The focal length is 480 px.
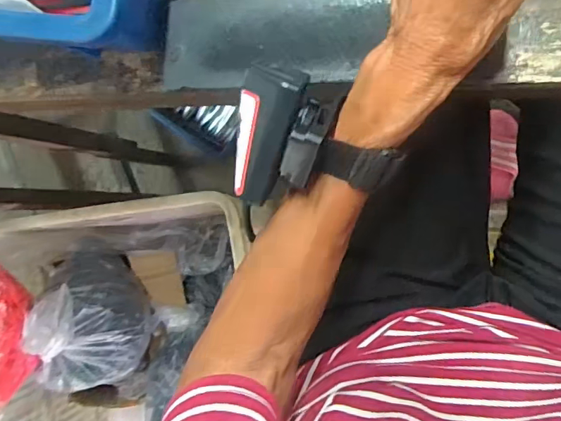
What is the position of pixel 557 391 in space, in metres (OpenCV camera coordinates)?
(0.173, 0.113, 0.277)

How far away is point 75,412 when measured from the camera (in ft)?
2.92

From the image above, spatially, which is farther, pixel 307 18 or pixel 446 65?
pixel 307 18

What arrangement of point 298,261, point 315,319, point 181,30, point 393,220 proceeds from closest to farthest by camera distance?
1. point 298,261
2. point 315,319
3. point 181,30
4. point 393,220

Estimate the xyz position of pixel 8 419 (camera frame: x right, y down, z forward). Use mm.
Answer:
(-384, 304, 778)

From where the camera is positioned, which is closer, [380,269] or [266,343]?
[266,343]

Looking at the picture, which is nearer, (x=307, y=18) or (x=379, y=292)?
(x=307, y=18)

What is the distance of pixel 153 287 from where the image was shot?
852mm

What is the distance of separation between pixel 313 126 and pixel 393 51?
5.8 centimetres

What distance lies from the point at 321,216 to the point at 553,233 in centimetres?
20.5

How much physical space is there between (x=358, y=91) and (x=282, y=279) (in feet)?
0.36

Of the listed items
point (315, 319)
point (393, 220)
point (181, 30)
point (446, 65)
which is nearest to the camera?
point (446, 65)

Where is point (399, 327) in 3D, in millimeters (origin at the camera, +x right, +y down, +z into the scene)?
(91, 87, 350)

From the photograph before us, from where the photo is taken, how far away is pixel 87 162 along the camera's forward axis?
1114mm

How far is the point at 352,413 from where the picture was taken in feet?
0.94

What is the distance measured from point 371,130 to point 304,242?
71mm

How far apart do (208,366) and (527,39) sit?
0.27 meters

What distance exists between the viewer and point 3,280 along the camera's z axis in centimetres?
70.6

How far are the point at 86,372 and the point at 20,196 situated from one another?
26.0 cm

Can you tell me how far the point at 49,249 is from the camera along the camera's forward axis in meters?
0.76

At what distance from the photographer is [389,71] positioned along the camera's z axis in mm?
243

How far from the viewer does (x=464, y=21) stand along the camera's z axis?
8.40 inches

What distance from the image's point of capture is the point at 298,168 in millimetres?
245
